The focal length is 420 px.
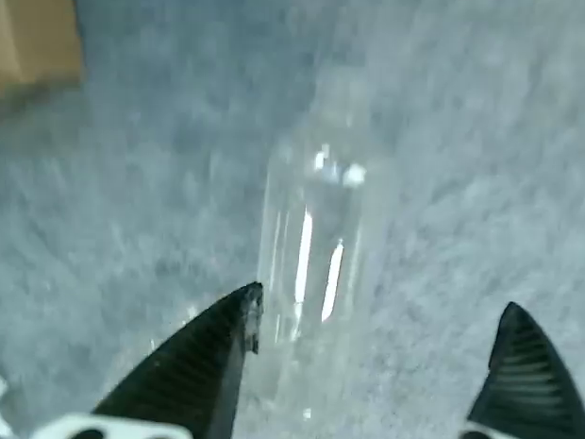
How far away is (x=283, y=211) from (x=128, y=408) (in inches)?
3.79

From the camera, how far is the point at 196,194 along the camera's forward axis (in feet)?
0.53

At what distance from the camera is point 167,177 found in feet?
0.53

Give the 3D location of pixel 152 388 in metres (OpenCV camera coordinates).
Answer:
(-0.028, 0.034, 0.086)

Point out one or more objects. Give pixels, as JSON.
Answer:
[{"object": "see-through bottle", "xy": [315, 247]}]

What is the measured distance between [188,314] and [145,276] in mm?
24

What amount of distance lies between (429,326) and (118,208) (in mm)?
137

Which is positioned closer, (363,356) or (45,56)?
(45,56)

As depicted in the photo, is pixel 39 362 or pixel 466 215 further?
pixel 39 362

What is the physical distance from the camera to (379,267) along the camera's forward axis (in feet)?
0.57

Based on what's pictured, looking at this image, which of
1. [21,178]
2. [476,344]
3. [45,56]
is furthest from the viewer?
[476,344]

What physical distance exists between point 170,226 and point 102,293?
0.141ft

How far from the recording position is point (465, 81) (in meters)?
0.15

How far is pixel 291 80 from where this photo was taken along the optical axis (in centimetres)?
14.7

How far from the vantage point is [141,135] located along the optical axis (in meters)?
0.15

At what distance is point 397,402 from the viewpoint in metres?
0.20

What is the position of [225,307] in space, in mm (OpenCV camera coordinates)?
(-18, 23, 114)

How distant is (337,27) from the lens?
0.14m
